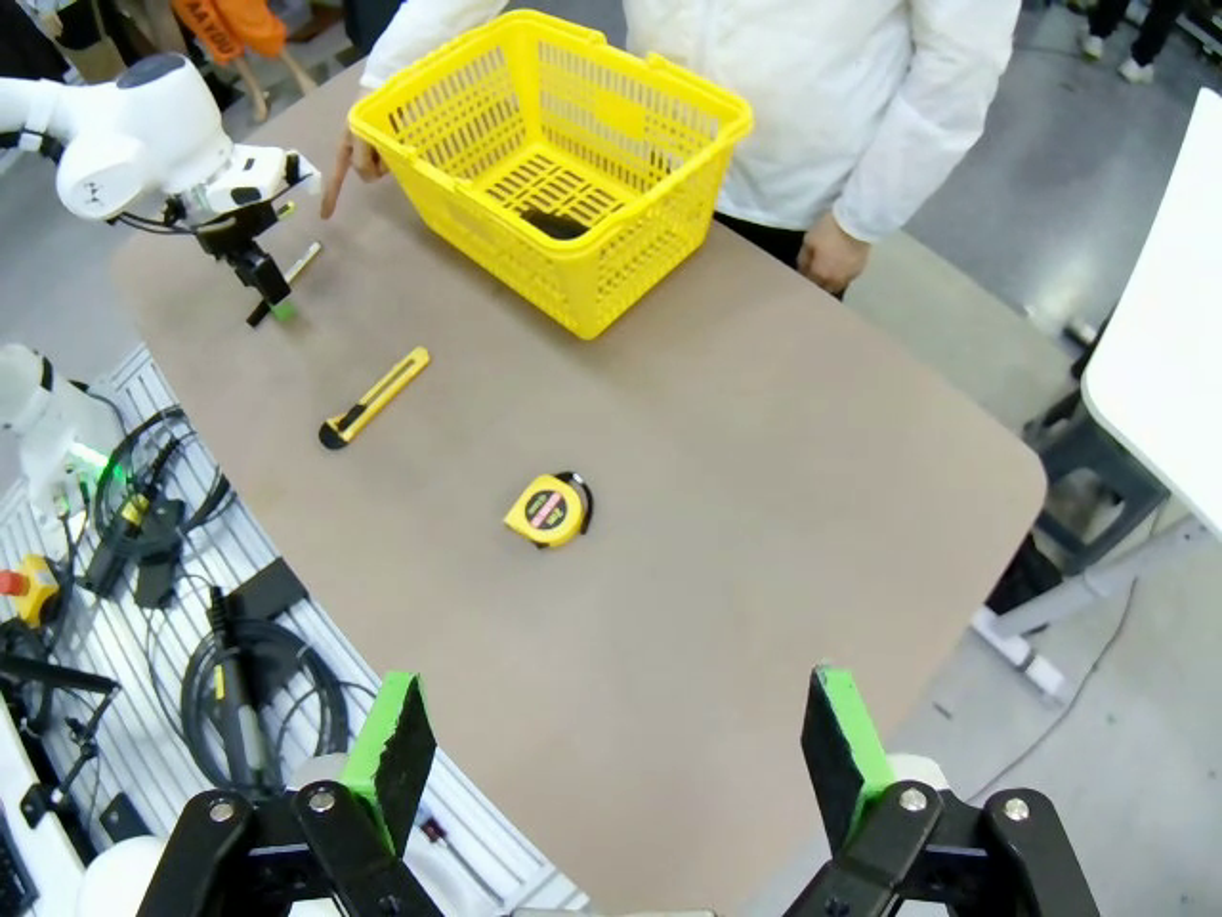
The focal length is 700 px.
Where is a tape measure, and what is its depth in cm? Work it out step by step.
Pixel: (554, 511)
Opposite edges: (527, 539), (584, 482)
Apparent size = √((584 − 527)² + (539 − 482)²) = 81 px
Real size ≈ 7.3 cm
Distance from the camera = focal length × real size ÷ apparent size = 700 × 7.3 ÷ 81 = 63.1 cm
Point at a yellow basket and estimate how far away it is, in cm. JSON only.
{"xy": [527, 125], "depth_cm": 79.0}
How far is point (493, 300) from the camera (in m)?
0.734
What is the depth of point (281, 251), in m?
0.799
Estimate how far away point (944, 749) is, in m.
1.362
